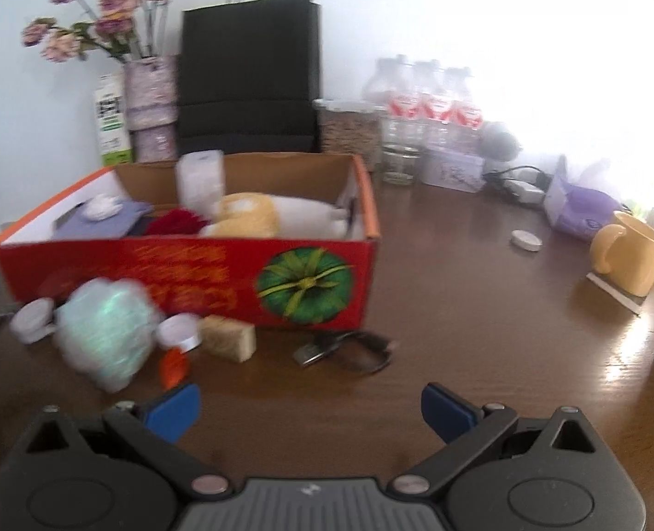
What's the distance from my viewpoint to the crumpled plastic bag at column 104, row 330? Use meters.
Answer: ~0.152 m.
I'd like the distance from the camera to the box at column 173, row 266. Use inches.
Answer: ~7.9 in.
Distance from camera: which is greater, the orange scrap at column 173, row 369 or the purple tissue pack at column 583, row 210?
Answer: The purple tissue pack.
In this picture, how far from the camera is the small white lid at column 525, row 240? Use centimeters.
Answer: ~37.1 cm.
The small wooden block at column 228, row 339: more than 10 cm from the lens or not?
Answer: Yes.
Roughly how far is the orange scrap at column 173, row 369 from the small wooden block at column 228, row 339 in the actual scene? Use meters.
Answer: ~0.039 m.
